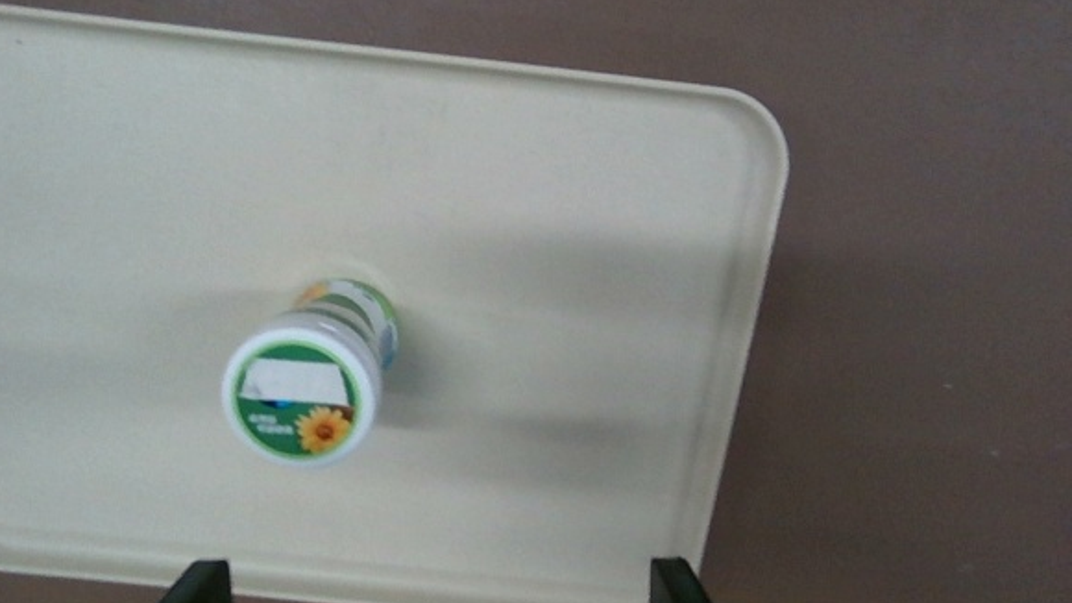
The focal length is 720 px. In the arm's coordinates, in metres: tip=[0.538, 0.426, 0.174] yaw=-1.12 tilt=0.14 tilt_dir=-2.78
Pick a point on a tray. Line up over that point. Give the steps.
Tray: at (592, 243)
Where the gripper would land: (474, 330)
Offset right in the image: about 0.054 m
Offset up in the image: about 0.040 m
Image right, in the arm's axes = (cos(yaw), sin(yaw)) = (cos(-1.12), sin(-1.12)) = (0.436, -0.900)
Image up, in the arm's axes = (-sin(yaw), cos(yaw)) = (0.900, 0.436)
Move = offset right * image right + offset up * image up = 0.054 * (0.436, -0.900) + 0.040 * (0.900, 0.436) = (0.060, -0.031) m
Goal = tip + move = (0.538, 0.426) + (0.060, -0.031) = (0.598, 0.395) m
Length of the move = sqrt(0.060^2 + (-0.031)^2) = 0.068 m
Lined up to begin with (within 0.02 m)? 0.068 >= 0.02, so no
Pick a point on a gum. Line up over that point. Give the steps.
Gum: at (300, 396)
Where the gripper would land: (474, 330)
Offset right in the image: about -0.059 m
Offset up in the image: about 0.001 m
Image right, in the arm's axes = (cos(yaw), sin(yaw)) = (cos(-1.12), sin(-1.12)) = (0.436, -0.900)
Image up, in the arm's axes = (-sin(yaw), cos(yaw)) = (0.900, 0.436)
Move = offset right * image right + offset up * image up = -0.059 * (0.436, -0.900) + 0.001 * (0.900, 0.436) = (-0.025, 0.054) m
Goal = tip + move = (0.538, 0.426) + (-0.025, 0.054) = (0.513, 0.480) m
Length of the move = sqrt((-0.025)^2 + 0.054^2) = 0.060 m
Lined up to begin with (within 0.02 m)? 0.060 >= 0.02, so no
